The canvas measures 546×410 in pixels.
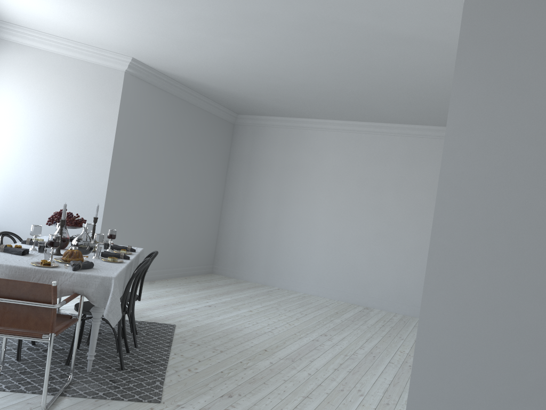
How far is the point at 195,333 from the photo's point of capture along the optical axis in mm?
5235

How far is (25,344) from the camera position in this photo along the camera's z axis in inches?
163

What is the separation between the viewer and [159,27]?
539cm

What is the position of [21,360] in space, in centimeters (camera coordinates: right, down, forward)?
(-199, 123, 375)

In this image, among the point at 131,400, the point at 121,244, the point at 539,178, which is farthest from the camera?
the point at 121,244

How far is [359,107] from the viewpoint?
25.3ft

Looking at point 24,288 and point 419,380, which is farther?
point 24,288

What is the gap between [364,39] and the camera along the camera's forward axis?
4865 millimetres

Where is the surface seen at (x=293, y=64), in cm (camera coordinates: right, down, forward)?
(26, -178, 600)

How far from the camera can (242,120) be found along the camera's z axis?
9.82 m

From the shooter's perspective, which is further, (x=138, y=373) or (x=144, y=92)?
(x=144, y=92)

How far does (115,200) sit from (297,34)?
12.2 ft

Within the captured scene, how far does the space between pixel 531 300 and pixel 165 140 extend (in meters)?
6.83

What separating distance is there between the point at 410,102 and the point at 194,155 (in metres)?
3.96

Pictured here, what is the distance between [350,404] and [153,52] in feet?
16.4

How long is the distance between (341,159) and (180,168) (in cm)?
302

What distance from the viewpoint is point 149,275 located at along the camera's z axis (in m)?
7.97

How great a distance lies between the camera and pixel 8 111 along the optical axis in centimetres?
618

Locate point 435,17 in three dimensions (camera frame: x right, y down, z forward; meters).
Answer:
(1.42, -1.64, 4.13)

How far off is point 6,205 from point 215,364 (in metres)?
3.82

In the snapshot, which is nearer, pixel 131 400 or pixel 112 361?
pixel 131 400

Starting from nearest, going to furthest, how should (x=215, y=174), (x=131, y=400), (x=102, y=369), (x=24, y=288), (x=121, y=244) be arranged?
(x=24, y=288) → (x=131, y=400) → (x=102, y=369) → (x=121, y=244) → (x=215, y=174)

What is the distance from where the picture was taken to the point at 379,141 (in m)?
8.73
